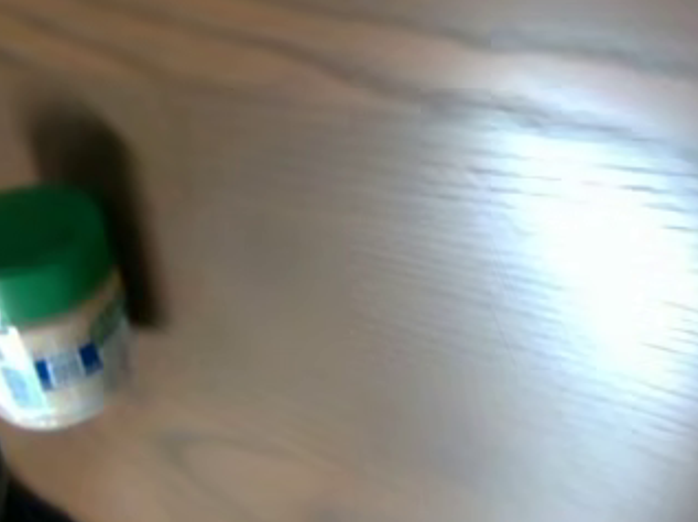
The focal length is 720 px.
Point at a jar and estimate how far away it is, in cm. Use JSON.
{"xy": [25, 267], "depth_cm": 26.5}
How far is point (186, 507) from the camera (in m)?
0.423
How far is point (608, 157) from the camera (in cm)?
17.9
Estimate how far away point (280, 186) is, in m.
0.245
